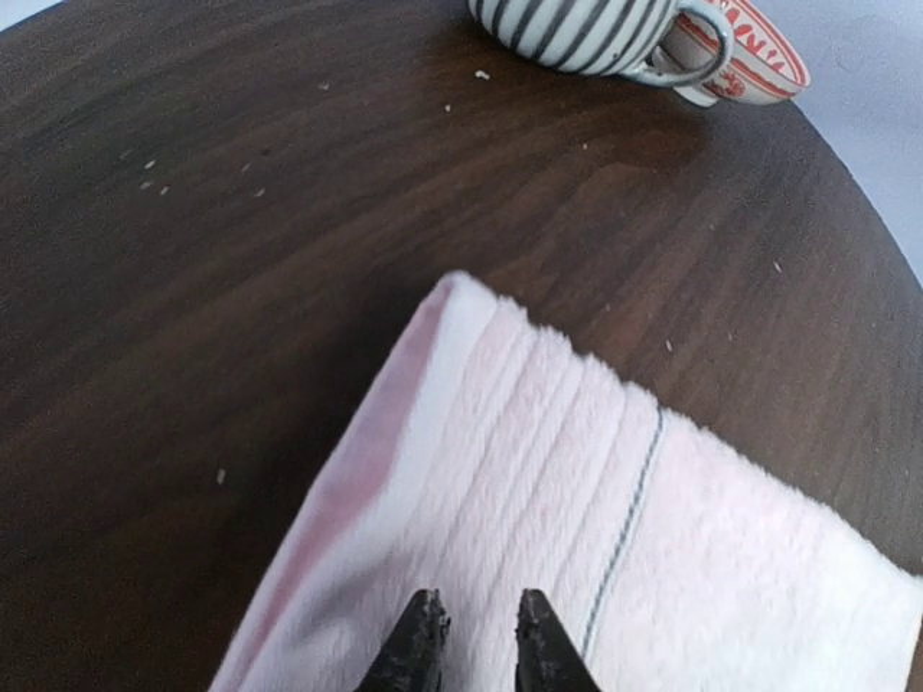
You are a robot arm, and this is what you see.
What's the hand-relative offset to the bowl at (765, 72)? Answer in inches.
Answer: 5.6 inches right, 5.6 inches up, 6.4 inches forward.
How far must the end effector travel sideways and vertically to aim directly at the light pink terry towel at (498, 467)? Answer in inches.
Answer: 0.2 inches right, 0.5 inches up.
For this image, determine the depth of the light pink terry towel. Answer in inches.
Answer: 4.7 inches.
